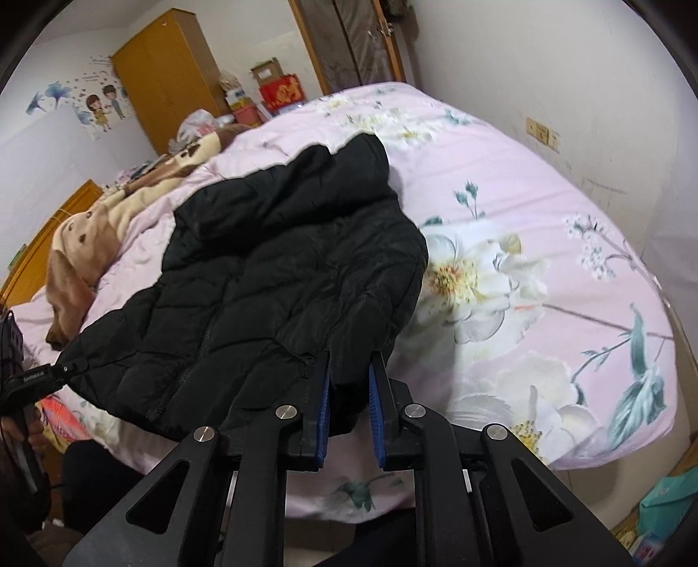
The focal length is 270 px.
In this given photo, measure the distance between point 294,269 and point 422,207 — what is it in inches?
7.26

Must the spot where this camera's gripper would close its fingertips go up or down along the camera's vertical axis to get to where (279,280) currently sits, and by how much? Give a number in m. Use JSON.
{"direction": "up", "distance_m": 0.051}

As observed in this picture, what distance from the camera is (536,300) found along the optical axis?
0.616 ft

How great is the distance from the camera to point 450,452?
2.27 inches

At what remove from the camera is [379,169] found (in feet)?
1.217

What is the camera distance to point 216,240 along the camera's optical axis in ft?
1.263

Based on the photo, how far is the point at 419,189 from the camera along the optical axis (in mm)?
359

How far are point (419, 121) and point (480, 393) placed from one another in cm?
55.7

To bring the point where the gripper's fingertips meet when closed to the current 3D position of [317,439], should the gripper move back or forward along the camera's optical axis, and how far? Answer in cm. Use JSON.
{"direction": "back", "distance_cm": 6.2}

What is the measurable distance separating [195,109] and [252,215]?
7.443 ft

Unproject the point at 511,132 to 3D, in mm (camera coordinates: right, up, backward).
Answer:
(863, 835, -1002)

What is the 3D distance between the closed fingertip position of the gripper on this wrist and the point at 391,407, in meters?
0.052

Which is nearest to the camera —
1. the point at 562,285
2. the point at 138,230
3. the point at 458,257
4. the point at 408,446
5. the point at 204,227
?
the point at 408,446

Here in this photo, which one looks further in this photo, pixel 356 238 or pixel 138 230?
pixel 138 230

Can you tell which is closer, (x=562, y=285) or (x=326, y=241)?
(x=562, y=285)

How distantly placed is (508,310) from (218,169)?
908 millimetres

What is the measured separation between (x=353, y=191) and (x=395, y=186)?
0.079m

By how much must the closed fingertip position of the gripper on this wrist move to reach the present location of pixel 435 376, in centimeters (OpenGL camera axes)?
(6.8, -2.7, -6.1)

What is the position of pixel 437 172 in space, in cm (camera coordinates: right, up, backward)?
(14.0, 18.4, -36.2)

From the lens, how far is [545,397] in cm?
13.3

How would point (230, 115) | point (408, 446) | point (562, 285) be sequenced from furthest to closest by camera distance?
point (230, 115) → point (562, 285) → point (408, 446)

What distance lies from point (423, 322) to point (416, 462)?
0.567 feet

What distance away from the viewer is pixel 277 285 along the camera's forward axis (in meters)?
0.305

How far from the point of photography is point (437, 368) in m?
0.194

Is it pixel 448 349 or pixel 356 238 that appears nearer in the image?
pixel 448 349

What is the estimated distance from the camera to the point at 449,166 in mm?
356

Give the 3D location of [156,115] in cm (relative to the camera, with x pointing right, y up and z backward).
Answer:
(-169.6, 159.4, -153.3)
